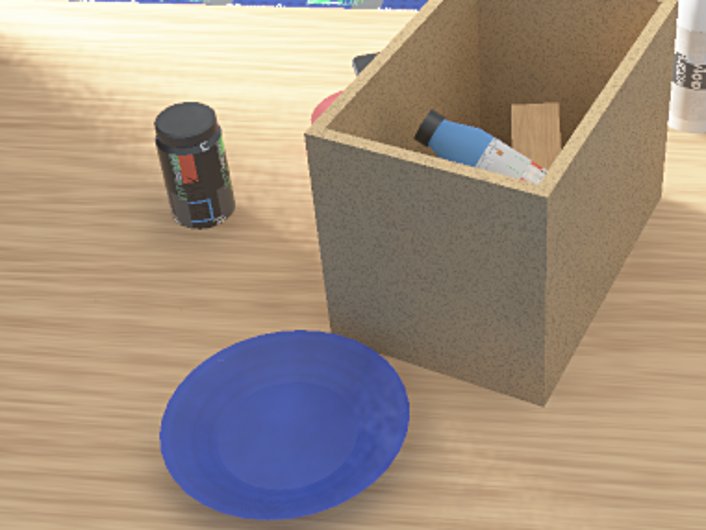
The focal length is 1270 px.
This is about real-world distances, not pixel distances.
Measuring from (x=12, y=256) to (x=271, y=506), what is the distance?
0.423 metres

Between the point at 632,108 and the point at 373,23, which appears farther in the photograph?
the point at 373,23

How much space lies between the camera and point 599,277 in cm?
108.6

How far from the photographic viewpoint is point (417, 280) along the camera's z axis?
1014 millimetres

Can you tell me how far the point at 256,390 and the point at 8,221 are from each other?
1.189ft

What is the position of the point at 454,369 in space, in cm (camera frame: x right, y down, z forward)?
(8.5, 8.7, 106.1)

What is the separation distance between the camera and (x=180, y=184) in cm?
120.3

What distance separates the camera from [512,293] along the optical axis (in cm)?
96.9

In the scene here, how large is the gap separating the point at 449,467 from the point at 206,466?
0.190m

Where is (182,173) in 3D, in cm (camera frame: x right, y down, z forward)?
(-15.8, -8.5, 119.3)

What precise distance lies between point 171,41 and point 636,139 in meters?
0.651

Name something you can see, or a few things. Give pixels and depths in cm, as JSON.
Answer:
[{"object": "jar", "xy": [193, 165], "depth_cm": 118.7}, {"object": "bottle", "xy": [705, 39], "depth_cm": 122.0}]

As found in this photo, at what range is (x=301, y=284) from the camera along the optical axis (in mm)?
1173

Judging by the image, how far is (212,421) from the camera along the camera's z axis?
41.25 inches

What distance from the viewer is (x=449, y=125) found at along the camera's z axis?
1.046m

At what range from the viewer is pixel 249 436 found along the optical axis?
3.400 ft
